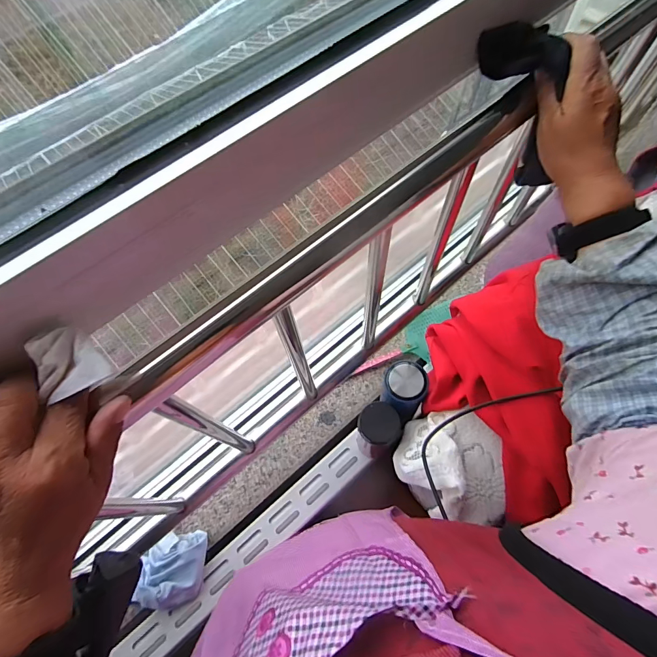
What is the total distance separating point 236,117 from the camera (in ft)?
0.817

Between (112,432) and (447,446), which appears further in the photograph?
(447,446)

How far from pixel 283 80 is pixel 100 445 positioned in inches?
10.70

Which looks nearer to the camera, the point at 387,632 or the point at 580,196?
the point at 387,632

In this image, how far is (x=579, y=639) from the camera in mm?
187

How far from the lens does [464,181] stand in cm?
43.0

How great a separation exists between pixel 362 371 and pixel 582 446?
1.589ft

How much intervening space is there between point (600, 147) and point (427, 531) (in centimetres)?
36.2

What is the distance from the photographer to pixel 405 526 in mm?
323

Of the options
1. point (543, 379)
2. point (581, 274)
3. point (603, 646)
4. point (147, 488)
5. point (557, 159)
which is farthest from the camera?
point (147, 488)

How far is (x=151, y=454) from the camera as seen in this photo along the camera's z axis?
0.716 metres

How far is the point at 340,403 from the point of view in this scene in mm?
748

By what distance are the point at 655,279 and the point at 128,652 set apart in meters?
0.818

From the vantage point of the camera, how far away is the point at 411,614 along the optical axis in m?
0.220

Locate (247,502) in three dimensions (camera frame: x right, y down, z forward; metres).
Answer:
(-0.146, 0.313, 0.682)

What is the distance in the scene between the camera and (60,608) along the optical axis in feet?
0.780

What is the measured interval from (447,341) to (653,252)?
262 mm

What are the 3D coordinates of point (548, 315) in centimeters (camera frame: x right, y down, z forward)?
(20.9, -1.3, 36.1)

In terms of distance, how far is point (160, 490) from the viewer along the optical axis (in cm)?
62.9

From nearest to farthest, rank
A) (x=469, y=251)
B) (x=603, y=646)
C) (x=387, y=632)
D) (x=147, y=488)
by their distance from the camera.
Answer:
1. (x=603, y=646)
2. (x=387, y=632)
3. (x=147, y=488)
4. (x=469, y=251)

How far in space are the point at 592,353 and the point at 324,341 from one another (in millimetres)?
487

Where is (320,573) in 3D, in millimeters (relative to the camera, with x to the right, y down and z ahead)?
(-6, 190, 294)

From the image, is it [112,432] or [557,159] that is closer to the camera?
[112,432]
